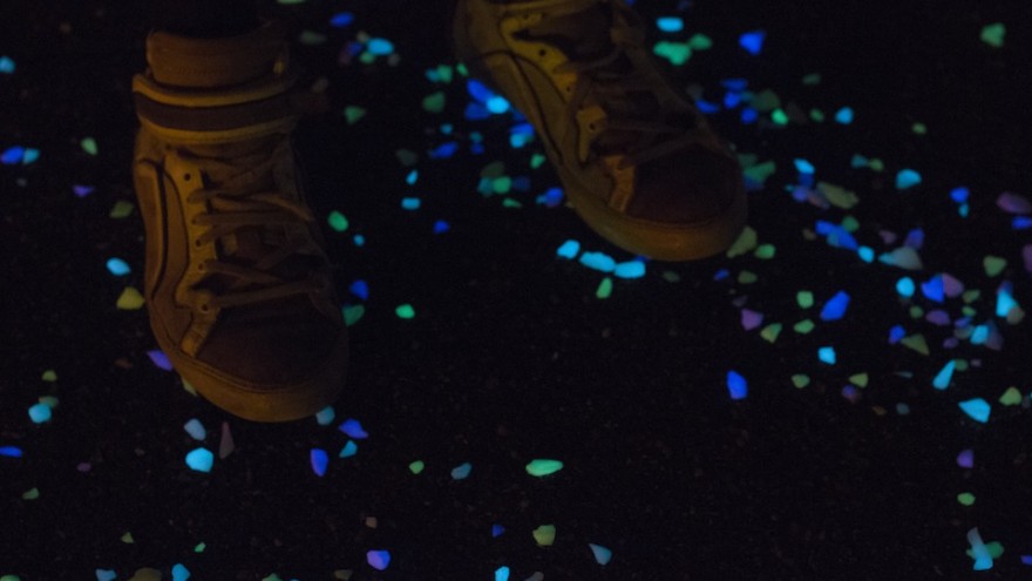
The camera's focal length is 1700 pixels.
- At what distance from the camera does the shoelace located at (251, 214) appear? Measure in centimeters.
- Around 98.1 cm.
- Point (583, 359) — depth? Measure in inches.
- Around 40.9 in.
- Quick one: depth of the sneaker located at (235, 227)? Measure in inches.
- Around 38.7 in.
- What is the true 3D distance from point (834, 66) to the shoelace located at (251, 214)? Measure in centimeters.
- Around 46.0 cm.
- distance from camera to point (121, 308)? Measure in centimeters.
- Around 105.6 cm.
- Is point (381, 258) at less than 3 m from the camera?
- Yes.
